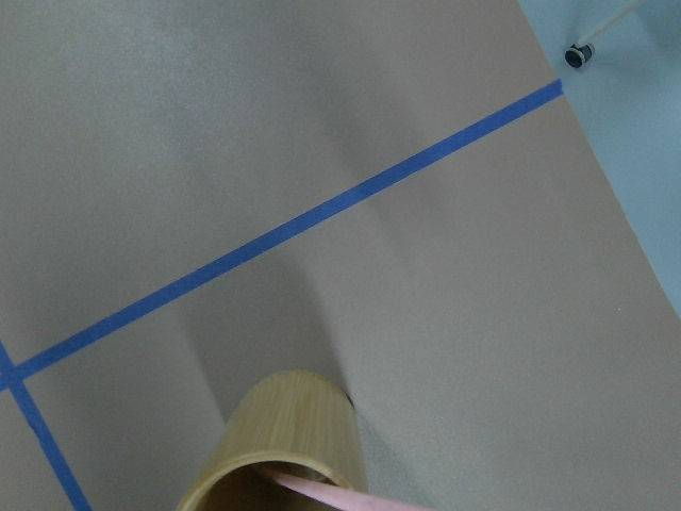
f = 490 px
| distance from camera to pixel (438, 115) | 32cm |
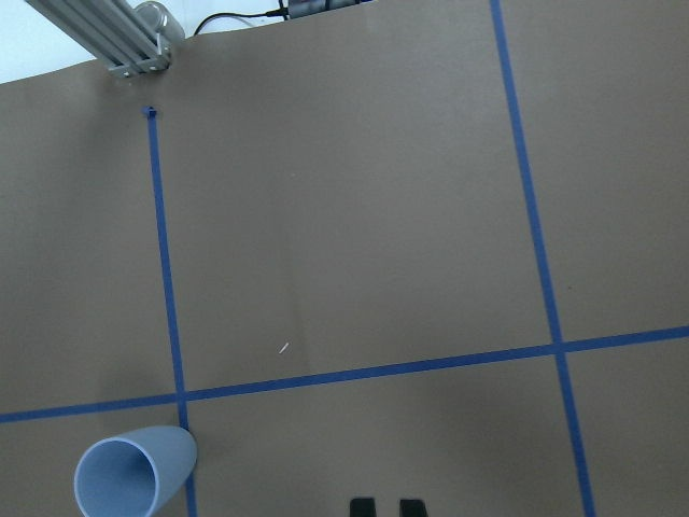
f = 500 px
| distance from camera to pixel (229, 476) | 51cm |
